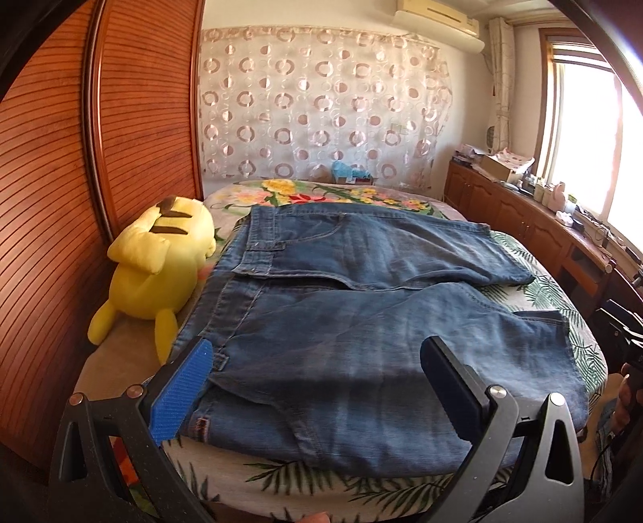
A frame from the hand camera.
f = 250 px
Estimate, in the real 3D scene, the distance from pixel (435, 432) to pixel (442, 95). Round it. roughly 241 cm
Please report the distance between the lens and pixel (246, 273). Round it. roughly 27 cm
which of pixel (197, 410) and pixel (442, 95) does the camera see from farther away pixel (442, 95)
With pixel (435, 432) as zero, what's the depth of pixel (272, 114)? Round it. roughly 155 cm
